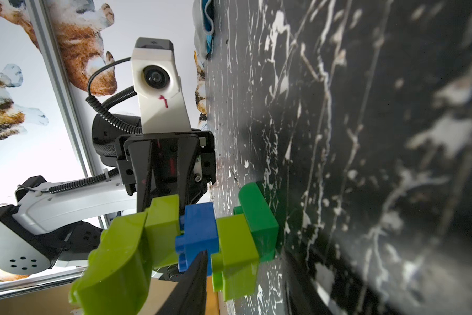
Prompt: left or right of the jaws: the lime green lego brick located at (111, 290)
Response: left

Prompt: How much should the hand move in the plane at right angles to the fingers to point right at the blue brick located at (198, 240)? Write numbers in words.
Response: twenty-six millimetres to the left, eight millimetres up

Prompt: how much further forward from the jaw tips to the blue brick located at (198, 240)
Write numbers in words.
Response: six millimetres

